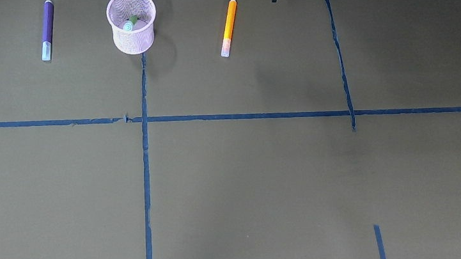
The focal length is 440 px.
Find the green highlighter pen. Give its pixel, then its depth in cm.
(133, 19), 89.4 cm
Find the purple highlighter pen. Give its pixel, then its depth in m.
(48, 27), 0.896 m
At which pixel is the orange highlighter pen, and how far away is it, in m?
(231, 11), 0.931 m
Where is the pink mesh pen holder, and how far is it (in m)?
(132, 13), 0.901 m
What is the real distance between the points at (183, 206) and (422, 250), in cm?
41.4
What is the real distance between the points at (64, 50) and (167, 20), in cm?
21.9
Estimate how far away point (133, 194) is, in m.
0.78
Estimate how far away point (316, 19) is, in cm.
94.7
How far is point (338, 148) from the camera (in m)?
0.83
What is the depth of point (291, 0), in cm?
96.2
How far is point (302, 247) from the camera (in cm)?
75.6
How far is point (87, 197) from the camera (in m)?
0.77
